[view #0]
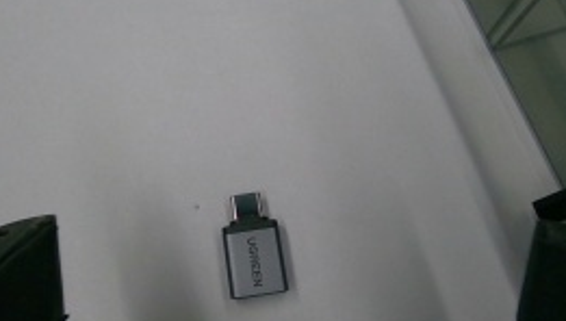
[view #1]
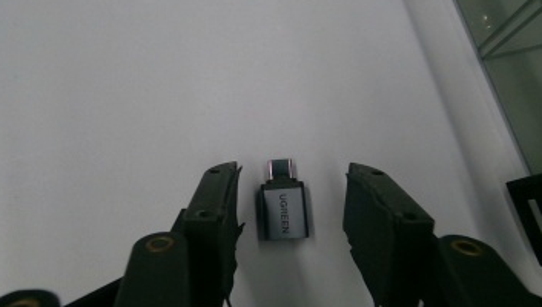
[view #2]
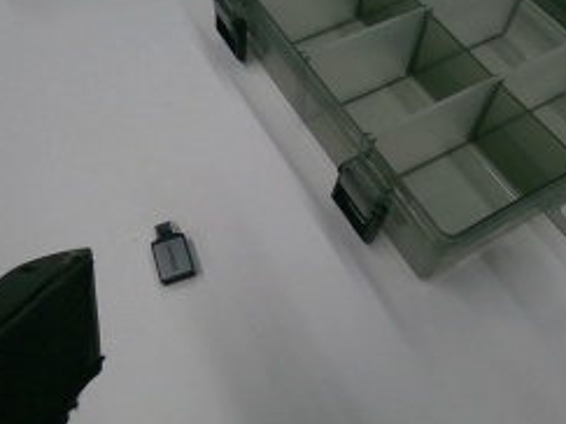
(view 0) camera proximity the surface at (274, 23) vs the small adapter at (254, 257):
the small adapter at (254, 257)
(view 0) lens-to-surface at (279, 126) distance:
0.135 m
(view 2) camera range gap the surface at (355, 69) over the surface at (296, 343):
0.039 m
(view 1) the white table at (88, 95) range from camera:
0.125 m
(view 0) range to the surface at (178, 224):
0.125 m
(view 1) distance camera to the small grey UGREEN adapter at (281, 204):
0.108 m
